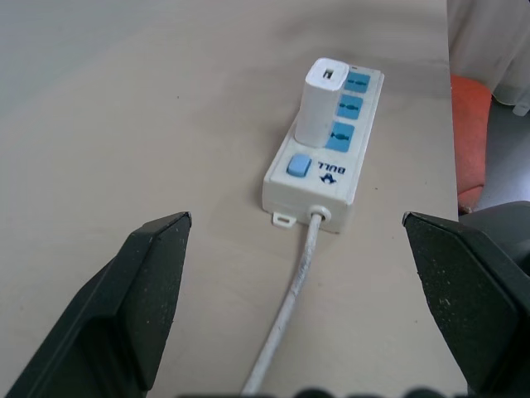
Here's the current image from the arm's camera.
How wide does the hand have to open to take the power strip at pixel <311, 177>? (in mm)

55 mm

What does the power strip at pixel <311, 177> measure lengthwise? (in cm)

10.6 cm

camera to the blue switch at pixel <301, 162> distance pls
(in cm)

21.2 cm

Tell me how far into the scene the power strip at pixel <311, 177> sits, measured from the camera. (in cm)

20.7 cm

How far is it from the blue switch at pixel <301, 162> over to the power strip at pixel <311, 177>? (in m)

0.013 m

